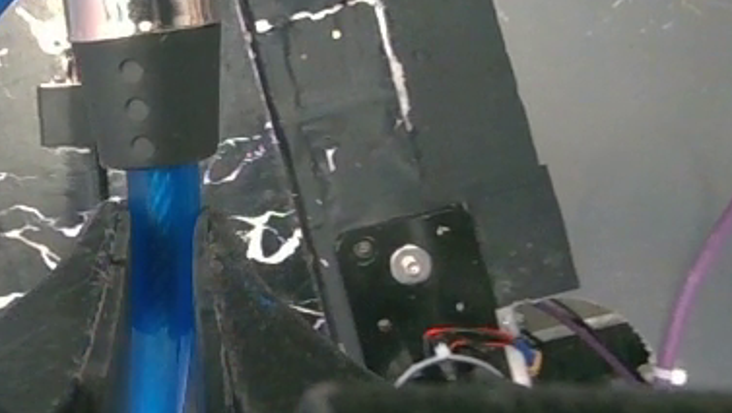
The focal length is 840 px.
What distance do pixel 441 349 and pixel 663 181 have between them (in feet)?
0.447

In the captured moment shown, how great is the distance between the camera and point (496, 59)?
43.5 cm

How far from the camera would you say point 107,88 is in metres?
0.120

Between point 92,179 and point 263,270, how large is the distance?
101mm

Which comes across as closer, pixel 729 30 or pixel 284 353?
pixel 284 353

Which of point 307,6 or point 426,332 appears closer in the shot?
point 307,6

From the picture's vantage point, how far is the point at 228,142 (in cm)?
42.7

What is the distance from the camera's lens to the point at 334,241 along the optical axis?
0.445m

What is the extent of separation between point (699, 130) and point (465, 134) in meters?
0.112

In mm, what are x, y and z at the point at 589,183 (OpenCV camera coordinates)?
(106, -13, 449)

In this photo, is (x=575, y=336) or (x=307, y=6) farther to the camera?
(x=575, y=336)

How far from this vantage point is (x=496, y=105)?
0.438 meters

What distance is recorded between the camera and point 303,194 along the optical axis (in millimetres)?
439

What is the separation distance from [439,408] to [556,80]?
42.0 centimetres

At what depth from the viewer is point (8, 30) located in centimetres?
40.6

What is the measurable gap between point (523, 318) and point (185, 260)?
1.119ft

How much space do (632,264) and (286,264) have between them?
0.170m

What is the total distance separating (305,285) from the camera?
0.442m

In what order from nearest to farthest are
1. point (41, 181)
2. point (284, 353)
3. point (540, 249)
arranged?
point (284, 353)
point (41, 181)
point (540, 249)

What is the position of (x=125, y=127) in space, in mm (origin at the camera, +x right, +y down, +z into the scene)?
(-36, -12, 123)

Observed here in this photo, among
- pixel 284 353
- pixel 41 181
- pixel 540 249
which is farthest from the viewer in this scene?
pixel 540 249

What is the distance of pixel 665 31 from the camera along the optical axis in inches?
17.41

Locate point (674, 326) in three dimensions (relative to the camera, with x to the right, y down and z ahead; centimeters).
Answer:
(14.6, 5.7, 45.9)
